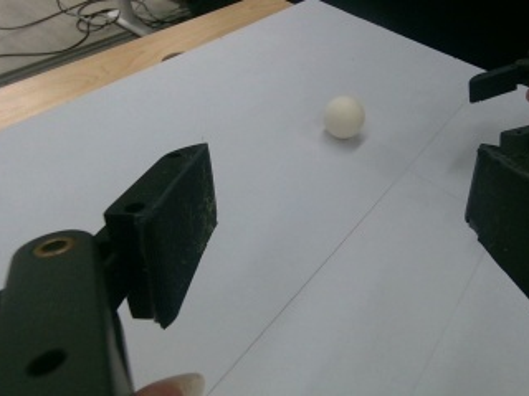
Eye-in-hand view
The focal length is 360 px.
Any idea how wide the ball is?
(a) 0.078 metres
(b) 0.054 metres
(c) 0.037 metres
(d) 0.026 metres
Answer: c
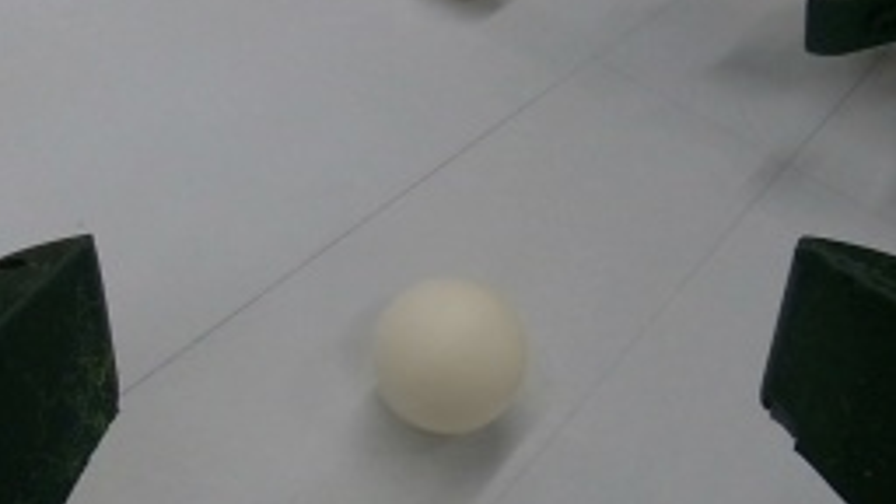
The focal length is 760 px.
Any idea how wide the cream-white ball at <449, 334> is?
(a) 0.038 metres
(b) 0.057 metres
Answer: a
